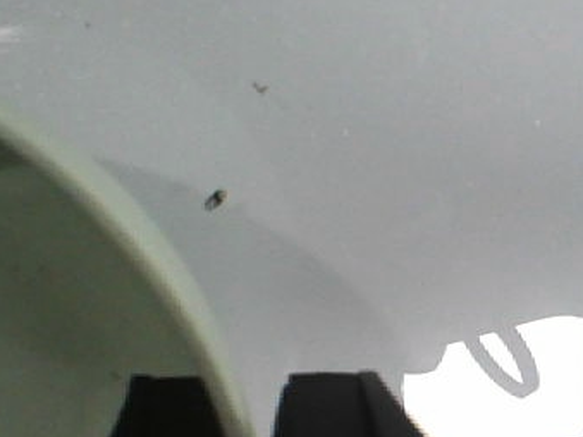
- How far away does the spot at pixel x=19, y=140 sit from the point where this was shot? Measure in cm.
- About 14.3 cm.
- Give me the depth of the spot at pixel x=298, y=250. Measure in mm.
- 161 mm.
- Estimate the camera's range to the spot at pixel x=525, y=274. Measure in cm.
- It's roughly 16.0 cm from the lens.
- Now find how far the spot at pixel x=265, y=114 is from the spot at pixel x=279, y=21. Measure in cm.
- My estimate is 1.7 cm.
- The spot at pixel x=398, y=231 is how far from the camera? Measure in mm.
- Somewhere near 160 mm.
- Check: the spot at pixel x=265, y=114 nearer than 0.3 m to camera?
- Yes
